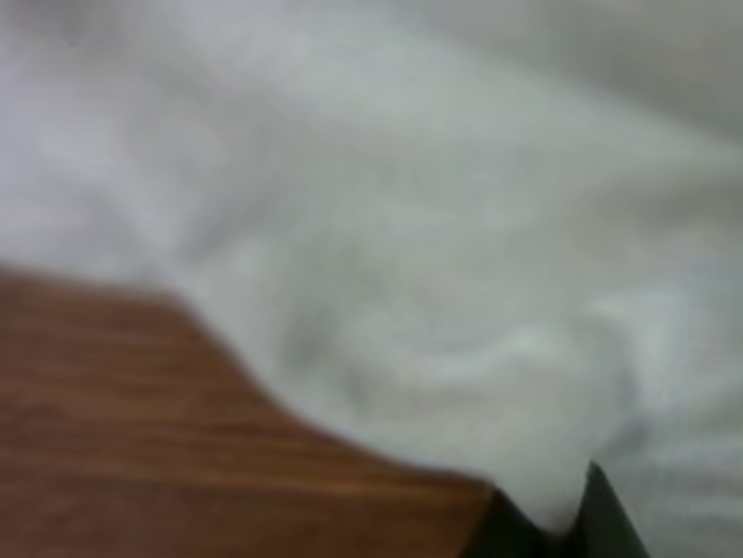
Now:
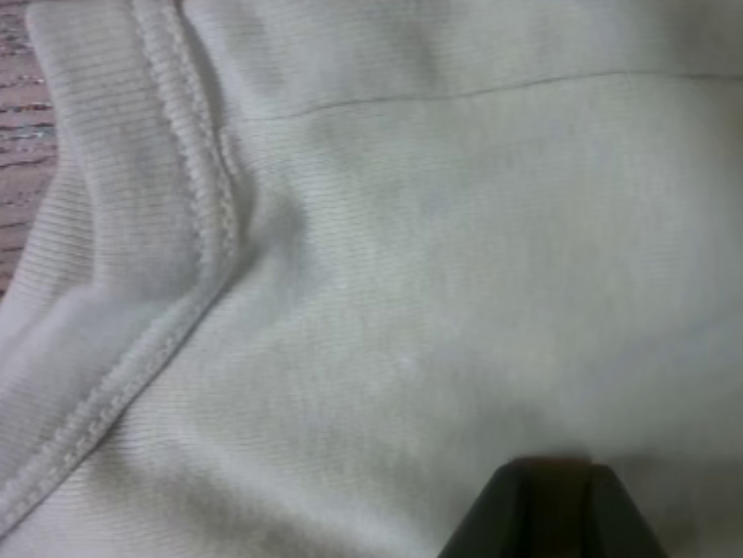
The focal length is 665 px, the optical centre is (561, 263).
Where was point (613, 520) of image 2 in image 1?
on the gripper
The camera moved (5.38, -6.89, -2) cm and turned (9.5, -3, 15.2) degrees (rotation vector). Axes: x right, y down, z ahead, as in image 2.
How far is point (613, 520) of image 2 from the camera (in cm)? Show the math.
In image 1: it moves with the camera, so can't triangulate
Estimated depth ≈ 7.5 cm
